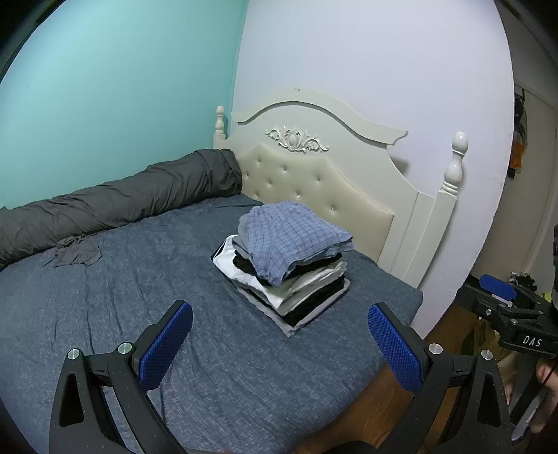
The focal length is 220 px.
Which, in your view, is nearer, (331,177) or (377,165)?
(377,165)

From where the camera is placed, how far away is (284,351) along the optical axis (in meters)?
0.478

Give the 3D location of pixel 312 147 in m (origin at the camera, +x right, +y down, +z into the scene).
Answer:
(0.135, -0.384, 0.854)

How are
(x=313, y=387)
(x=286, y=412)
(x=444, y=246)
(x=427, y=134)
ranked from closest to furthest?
(x=286, y=412) < (x=313, y=387) < (x=427, y=134) < (x=444, y=246)

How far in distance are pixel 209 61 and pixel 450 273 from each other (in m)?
1.774

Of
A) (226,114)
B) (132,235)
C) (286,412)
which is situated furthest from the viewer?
(226,114)

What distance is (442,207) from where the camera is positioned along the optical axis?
0.552 metres

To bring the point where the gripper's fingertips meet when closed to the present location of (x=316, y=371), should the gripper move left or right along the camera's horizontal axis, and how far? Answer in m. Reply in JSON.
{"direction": "right", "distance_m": 0.083}

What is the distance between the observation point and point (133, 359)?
0.202 ft

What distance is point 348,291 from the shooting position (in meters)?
0.657

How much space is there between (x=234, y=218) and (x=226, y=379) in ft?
2.539

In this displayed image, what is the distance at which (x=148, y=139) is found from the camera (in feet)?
3.416

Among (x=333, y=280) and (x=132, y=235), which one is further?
(x=132, y=235)

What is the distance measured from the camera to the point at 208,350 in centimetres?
46.6

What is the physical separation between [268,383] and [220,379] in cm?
10.6

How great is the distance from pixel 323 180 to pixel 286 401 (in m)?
0.783

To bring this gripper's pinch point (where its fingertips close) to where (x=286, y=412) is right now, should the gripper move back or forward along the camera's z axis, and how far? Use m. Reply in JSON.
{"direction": "forward", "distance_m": 0.205}

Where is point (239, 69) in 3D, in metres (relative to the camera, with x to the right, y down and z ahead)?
(-0.284, -1.165, 1.141)

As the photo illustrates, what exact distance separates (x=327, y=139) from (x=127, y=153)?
3.675 ft

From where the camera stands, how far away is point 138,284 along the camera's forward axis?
60.3 centimetres

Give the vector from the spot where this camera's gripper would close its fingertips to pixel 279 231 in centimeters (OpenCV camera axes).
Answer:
(-0.2, -5.1, 38.7)

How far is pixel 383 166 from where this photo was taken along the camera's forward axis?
0.674m

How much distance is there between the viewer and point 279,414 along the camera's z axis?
13.10 inches

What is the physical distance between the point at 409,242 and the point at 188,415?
2.736 ft

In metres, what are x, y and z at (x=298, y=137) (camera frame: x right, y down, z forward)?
(0.079, -0.450, 0.888)

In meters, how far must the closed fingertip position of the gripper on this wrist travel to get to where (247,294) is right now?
0.533
